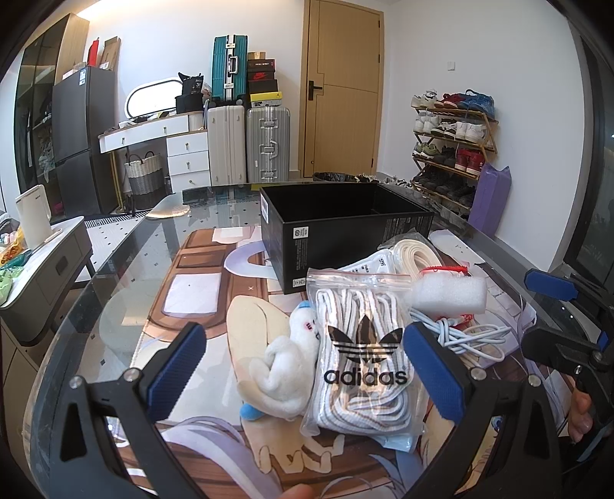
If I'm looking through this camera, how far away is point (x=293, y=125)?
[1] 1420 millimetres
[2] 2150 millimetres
2
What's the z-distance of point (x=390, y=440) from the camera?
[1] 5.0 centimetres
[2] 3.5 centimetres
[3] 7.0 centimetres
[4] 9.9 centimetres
4
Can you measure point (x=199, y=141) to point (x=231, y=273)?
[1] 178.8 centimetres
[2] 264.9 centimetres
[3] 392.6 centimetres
1
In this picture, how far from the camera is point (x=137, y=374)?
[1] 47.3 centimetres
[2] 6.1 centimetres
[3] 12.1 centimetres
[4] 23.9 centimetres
2
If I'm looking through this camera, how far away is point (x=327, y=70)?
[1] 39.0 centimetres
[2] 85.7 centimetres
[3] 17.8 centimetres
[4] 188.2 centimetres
4
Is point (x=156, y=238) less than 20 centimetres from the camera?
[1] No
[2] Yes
1
